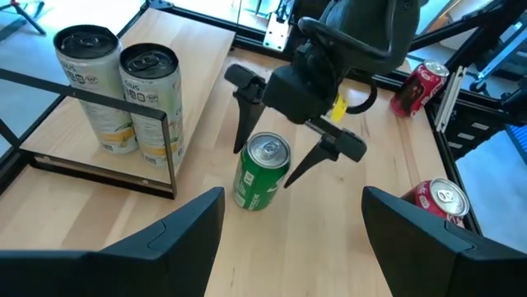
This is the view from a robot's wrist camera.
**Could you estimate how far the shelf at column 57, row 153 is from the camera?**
I'd say 34 cm.

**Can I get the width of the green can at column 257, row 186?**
The green can at column 257, row 186: about 6 cm.

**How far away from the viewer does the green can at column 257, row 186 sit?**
It's 34 cm away.

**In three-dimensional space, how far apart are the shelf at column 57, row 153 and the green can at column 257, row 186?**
~26 cm

